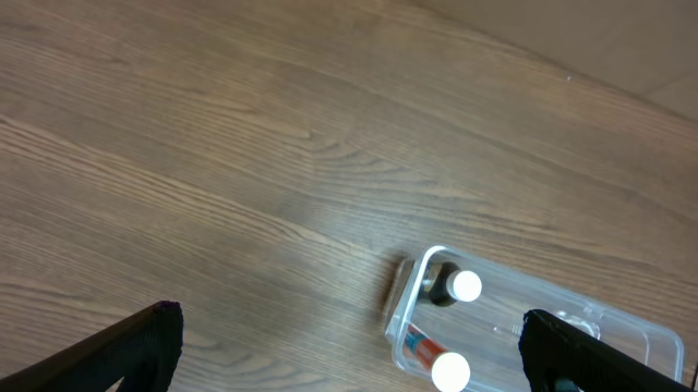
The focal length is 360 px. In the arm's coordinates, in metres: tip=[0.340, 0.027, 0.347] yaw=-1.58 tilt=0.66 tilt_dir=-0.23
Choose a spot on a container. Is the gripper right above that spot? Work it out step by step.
Container: pixel (473, 327)
Where the gripper would land: (300, 274)
Gap right in the image: about 0.229 m
Gap up in the image: about -0.066 m
Image right, in the arm's axes = (cos(yaw), sin(yaw)) = (cos(-1.58), sin(-1.58)) = (-0.009, -1.000)
Image up, in the arm's axes = (-sin(yaw), cos(yaw)) = (1.000, -0.009)
Move = gap right * image right + gap up * image up = 0.229 * (-0.009, -1.000) + (-0.066) * (1.000, -0.009) = (-0.068, -0.228) m
New position = tip + move = (0.340, 0.027) + (-0.068, -0.228) = (0.272, -0.201) m
Distance to move = sqrt((-0.068)^2 + (-0.228)^2) = 0.238 m
Lined up (within 0.02 m)? 0.238 >= 0.02, so no
